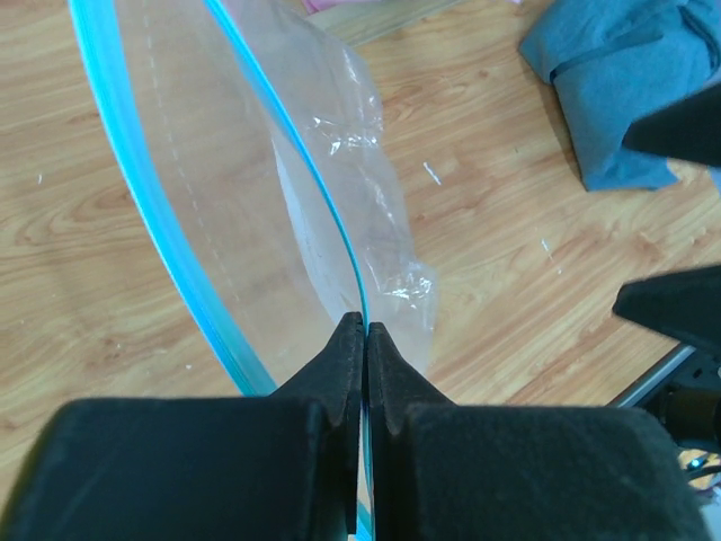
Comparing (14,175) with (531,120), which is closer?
(14,175)

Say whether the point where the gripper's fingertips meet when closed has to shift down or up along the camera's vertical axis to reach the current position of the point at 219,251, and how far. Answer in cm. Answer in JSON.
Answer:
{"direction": "up", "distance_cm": 3.7}

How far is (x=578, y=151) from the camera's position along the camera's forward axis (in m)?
0.472

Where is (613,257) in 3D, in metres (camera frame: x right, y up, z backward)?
(0.273, 0.019, -0.484)

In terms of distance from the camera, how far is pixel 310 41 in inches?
14.87

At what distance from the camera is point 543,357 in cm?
43.6

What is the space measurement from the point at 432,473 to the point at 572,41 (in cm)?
52.3

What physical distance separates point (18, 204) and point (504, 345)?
41.4 cm

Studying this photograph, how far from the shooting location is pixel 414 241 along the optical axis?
407mm

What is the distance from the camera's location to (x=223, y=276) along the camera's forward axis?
356mm

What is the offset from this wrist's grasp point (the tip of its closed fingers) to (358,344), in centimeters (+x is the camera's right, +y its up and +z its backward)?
(-0.2, 0.0, 3.1)

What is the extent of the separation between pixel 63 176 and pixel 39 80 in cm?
7.5

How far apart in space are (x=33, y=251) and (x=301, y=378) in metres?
0.311

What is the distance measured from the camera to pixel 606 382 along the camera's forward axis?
457 millimetres

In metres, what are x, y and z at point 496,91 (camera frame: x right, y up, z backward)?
(0.136, 0.193, -0.463)

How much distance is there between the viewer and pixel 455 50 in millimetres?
453

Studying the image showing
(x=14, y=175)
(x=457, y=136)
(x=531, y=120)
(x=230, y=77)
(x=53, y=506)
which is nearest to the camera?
(x=53, y=506)

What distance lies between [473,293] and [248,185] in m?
0.227

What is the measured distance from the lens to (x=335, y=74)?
398 mm

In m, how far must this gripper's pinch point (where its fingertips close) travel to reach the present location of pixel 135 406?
0.116

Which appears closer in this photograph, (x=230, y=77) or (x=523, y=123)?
(x=230, y=77)

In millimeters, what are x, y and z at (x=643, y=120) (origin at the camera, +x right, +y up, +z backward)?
(114, 64, -179)

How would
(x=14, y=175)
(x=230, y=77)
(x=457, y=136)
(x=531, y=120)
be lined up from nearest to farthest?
(x=14, y=175) → (x=230, y=77) → (x=457, y=136) → (x=531, y=120)

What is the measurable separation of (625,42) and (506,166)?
0.171 m

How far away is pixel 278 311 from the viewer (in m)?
0.363

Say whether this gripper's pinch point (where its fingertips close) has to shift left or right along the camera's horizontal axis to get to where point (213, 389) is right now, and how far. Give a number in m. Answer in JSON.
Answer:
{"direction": "left", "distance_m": 0.117}

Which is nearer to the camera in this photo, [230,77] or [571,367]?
[230,77]
